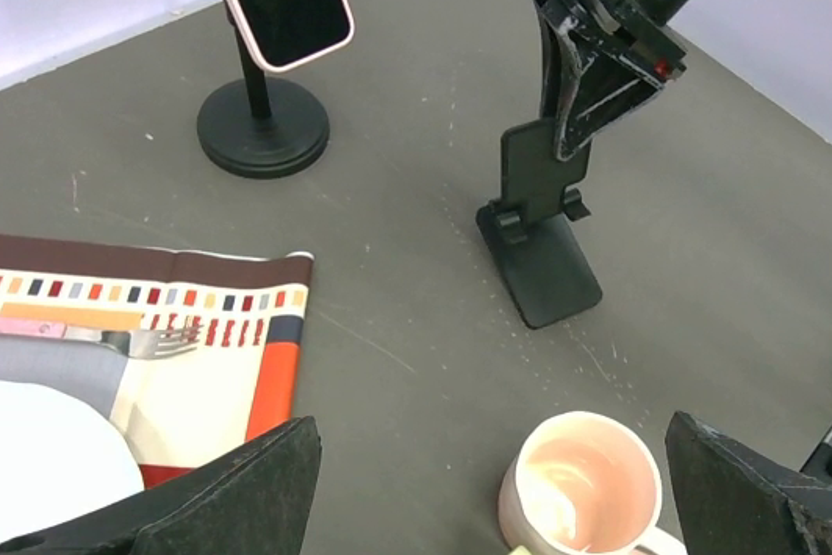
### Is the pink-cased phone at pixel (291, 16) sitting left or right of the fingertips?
Easy: left.

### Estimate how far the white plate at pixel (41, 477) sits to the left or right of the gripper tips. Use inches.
Maybe 11 inches to the left.

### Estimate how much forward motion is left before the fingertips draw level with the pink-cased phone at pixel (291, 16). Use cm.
About 34 centimetres.

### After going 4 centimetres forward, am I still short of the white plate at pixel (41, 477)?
Yes

